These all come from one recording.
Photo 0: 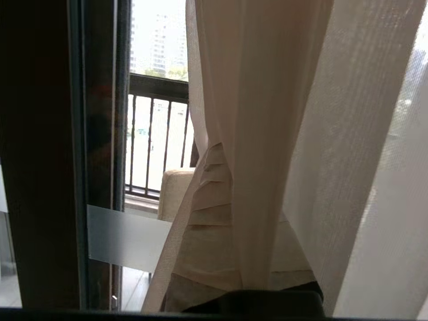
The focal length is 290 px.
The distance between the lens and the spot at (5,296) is 1562 mm.
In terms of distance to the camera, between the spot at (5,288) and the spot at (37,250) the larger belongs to the spot at (5,288).
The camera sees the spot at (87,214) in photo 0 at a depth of 336 mm.
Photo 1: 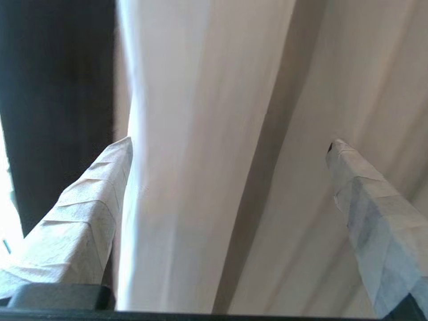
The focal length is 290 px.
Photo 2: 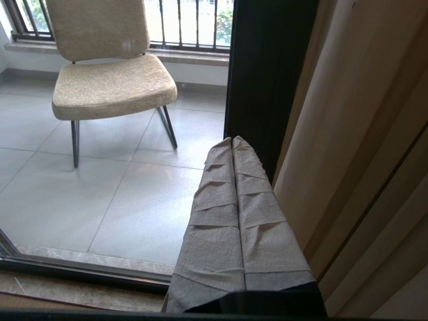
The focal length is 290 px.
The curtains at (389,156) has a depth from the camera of 312 mm.
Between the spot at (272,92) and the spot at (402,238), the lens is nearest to the spot at (402,238).
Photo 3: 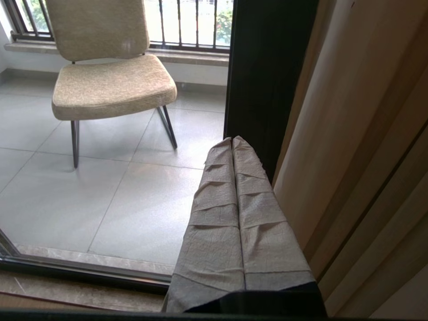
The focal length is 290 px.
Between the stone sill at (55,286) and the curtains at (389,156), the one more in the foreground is the curtains.
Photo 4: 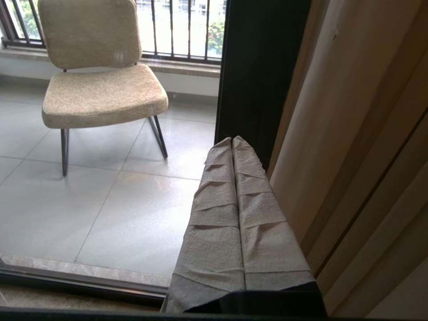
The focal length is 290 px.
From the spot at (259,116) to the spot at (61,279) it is 1066 mm.
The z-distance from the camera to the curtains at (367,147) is 313 mm.
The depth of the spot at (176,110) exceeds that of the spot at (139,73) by 369 mm.
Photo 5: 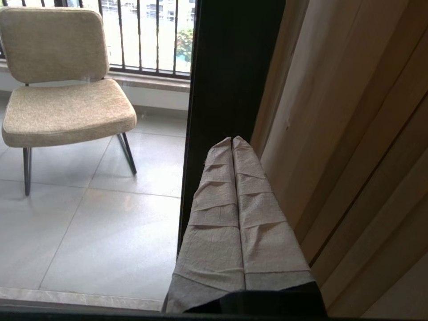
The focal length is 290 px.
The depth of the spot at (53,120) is 1421 mm.
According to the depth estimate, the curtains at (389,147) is 277 mm from the camera.
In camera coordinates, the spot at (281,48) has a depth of 447 mm.
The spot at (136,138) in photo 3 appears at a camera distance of 1831 mm.
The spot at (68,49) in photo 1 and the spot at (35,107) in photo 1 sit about 80 mm from each other.
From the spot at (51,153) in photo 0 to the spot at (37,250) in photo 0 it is 126 mm.
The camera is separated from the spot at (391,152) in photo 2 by 308 mm.
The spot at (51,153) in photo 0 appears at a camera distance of 297 mm.
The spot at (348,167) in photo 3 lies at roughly 332 mm from the camera.
